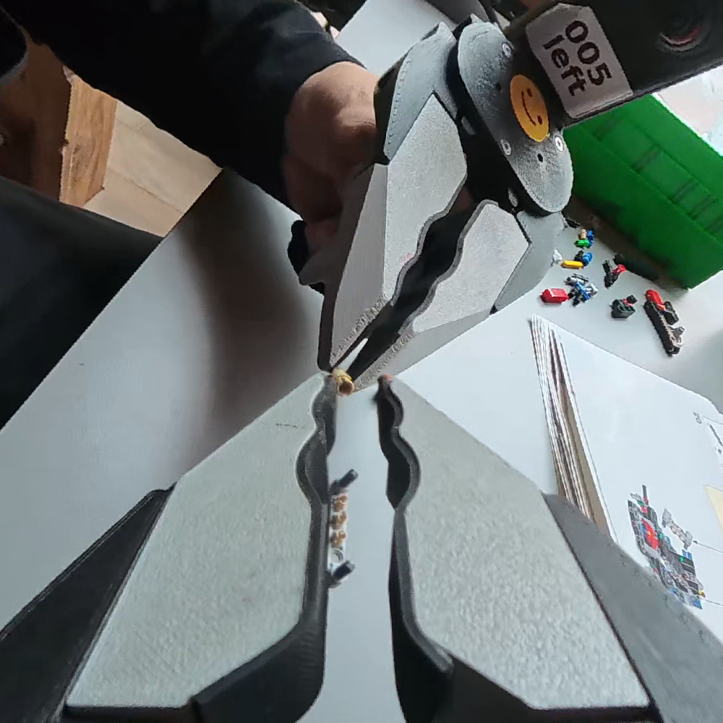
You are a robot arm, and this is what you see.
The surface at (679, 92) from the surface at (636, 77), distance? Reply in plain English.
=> The surface at (679, 92) and the surface at (636, 77) are 46.5 centimetres apart.
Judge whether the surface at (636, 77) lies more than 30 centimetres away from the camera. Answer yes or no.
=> No.
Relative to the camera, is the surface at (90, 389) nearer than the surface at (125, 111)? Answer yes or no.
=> Yes.
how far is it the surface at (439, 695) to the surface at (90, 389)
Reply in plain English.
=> Straight-line distance, the surface at (439, 695) to the surface at (90, 389): 20.3 centimetres.
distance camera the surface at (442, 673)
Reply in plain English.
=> Looking through the camera, the surface at (442, 673) is about 6.4 centimetres away.
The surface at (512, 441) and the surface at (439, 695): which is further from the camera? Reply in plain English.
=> From the camera's viewpoint, the farther of the surface at (512, 441) and the surface at (439, 695) is the surface at (512, 441).
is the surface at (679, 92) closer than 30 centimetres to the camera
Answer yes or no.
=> No.
